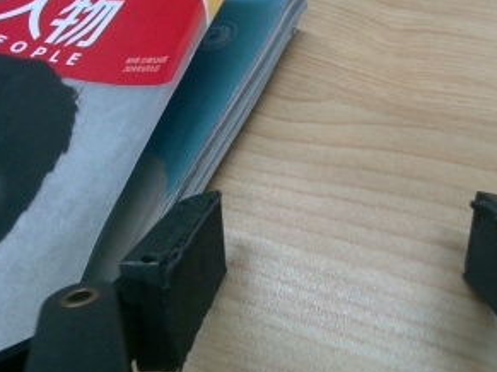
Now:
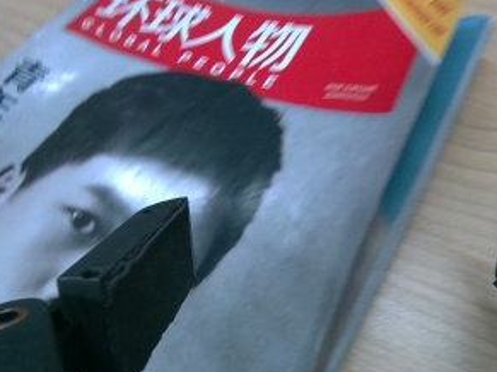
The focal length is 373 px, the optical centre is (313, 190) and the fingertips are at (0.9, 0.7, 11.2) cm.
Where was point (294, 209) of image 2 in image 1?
[73, 191]
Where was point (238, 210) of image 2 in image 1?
[15, 198]
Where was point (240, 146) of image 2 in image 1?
[29, 129]
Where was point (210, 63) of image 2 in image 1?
[11, 41]
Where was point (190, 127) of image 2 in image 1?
out of view
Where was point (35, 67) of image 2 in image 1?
out of view
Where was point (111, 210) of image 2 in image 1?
out of view
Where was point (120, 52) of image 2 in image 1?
out of view
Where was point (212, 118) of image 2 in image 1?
[3, 100]
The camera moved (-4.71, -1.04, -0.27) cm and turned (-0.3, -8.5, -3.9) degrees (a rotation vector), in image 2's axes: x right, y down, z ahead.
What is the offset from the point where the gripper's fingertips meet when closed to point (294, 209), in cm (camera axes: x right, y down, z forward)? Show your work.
Same point in image 1: (73, 191)
Lens distortion: small
Without the rotation = (73, 191) rotated by (0.3, 8.5, 3.9) degrees = (145, 176)
Shift in x = 145 - 294 = -149 px
Pixels from centre = 145 - 313 = -168 px
Depth = (focal length × move right - pixels from centre × move ahead) / shift = (373 × (-4.71) - (-168) × (-0.27)) / (-149) = (-1756.83 - 45.36) / (-149) = -1802.19 / (-149) = 12.1 cm
Right of the camera = (x - centre x) × depth / focal length = (294 - 313) × 12.1 / 373 = -0.6 cm
Down from the camera = (y - centre y) × depth / focal length = (209 - 190) × 12.1 / 373 = 0.6 cm
From the fingertips = (right, down, depth) - fingertips = (-0.6, 0.6, 12.1) - (0.9, 0.7, 11.2) = (-1.5, -0.1, 0.9) cm
Between the fingers? maybe
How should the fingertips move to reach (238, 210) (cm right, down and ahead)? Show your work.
Same point in image 1: (15, 198)
Lens distortion: small
Without the rotation = (15, 198) rotated by (0.3, 8.5, 3.9) degrees = (97, 179)
Shift in x = 97 - 238 = -141 px
Pixels from centre = 97 - 313 = -216 px
Depth = (focal length × move right - pixels from centre × move ahead) / shift = (373 × (-4.71) - (-216) × (-0.27)) / (-141) = (-1756.83 - 58.32) / (-141) = -1815.15 / (-141) = 12.9 cm
Right of the camera = (x - centre x) × depth / focal length = (238 - 313) × 12.9 / 373 = -2.6 cm
Down from the camera = (y - centre y) × depth / focal length = (210 - 190) × 12.9 / 373 = 0.7 cm
From the fingertips = (right, down, depth) - fingertips = (-2.6, 0.7, 12.9) - (0.9, 0.7, 11.2) = (-3.5, 0.0, 1.7) cm
Between the fingers? no
